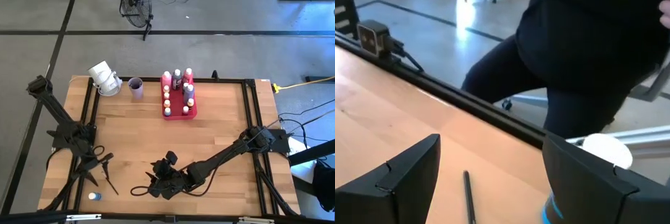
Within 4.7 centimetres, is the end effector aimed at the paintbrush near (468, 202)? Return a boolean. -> false
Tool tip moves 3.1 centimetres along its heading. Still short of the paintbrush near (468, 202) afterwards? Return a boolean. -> true
